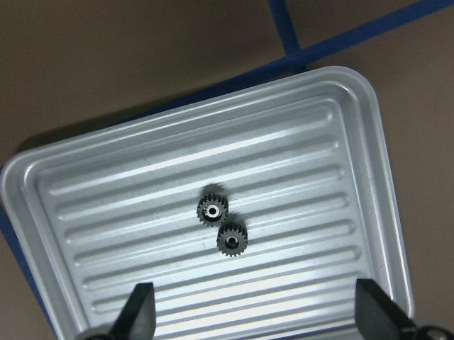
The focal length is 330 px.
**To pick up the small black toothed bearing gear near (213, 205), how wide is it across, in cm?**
2.0 cm

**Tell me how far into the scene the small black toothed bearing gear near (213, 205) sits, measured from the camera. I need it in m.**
0.220 m

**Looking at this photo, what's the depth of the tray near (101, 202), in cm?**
23.4 cm

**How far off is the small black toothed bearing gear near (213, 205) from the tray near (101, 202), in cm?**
8.2 cm

